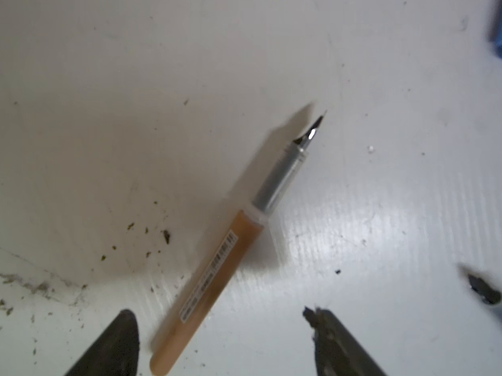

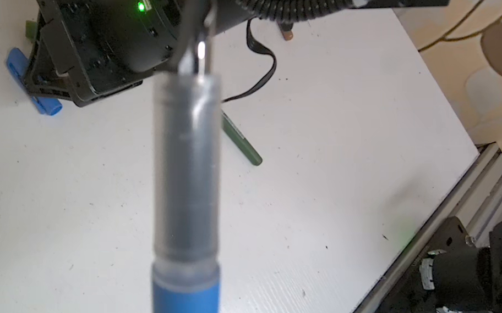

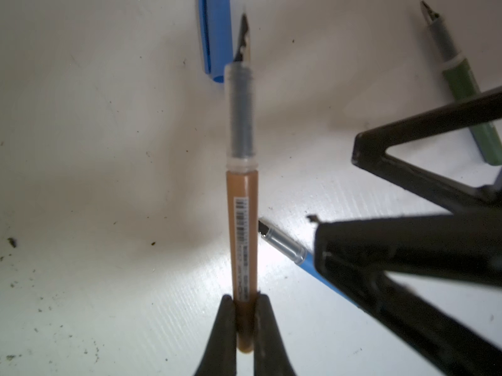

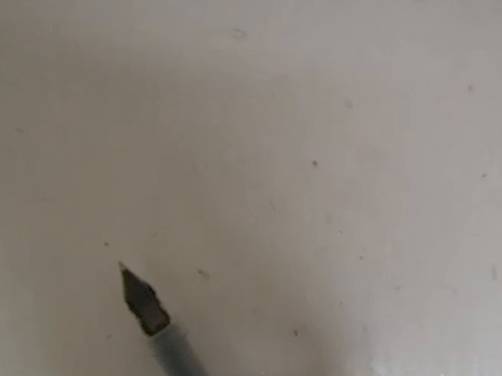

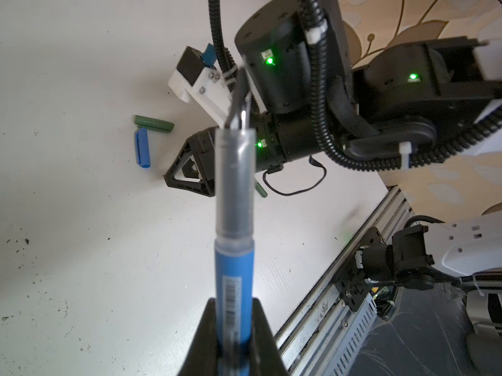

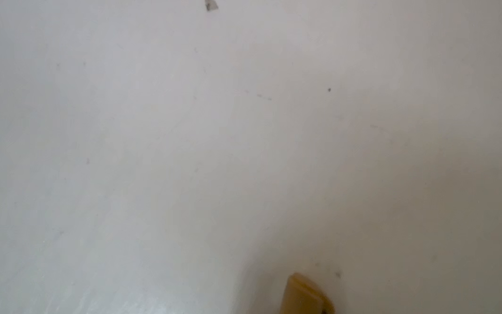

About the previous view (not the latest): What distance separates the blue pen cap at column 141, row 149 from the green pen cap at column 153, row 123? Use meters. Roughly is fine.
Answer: 0.04
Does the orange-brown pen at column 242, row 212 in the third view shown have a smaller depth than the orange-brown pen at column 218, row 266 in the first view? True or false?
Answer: True
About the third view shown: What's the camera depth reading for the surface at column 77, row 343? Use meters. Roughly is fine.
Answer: 0.13
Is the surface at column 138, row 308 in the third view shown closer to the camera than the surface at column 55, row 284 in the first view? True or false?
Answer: False
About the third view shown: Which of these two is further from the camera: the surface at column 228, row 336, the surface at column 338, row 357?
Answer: surface at column 338, row 357
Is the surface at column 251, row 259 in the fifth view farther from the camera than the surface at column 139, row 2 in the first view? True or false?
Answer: False
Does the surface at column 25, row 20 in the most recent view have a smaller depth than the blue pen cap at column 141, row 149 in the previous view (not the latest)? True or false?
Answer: True
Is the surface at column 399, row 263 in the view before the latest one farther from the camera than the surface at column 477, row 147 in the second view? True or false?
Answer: False
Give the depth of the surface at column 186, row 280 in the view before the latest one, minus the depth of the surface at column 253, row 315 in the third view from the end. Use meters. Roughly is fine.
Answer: 0.17
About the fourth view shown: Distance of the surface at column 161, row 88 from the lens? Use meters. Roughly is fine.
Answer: 0.11
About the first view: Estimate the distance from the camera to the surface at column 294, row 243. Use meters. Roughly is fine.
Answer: 0.12
